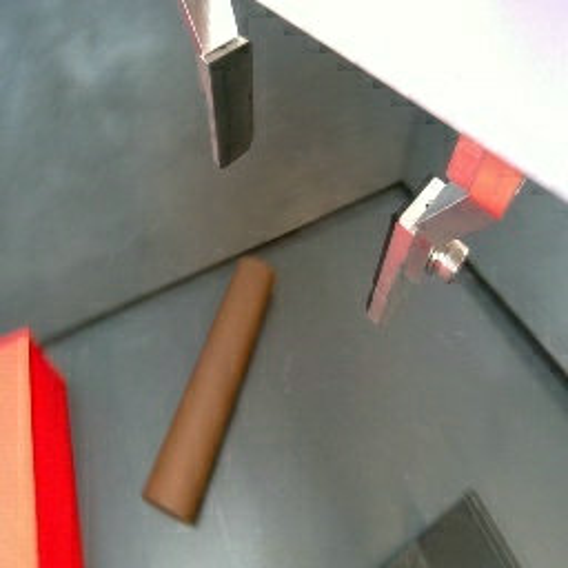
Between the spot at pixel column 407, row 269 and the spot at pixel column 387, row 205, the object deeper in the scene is the spot at pixel column 387, row 205.
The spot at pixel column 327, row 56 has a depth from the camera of three hundred seventeen millimetres.
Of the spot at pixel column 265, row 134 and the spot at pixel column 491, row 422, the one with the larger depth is the spot at pixel column 265, row 134.
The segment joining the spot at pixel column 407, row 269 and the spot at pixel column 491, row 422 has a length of one hundred eighty-four millimetres.
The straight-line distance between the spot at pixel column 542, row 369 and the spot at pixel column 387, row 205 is one hundred sixty-seven millimetres.
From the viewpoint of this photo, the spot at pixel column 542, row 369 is two hundred fifty-nine millimetres away.
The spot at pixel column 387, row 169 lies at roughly three hundred forty-nine millimetres from the camera.
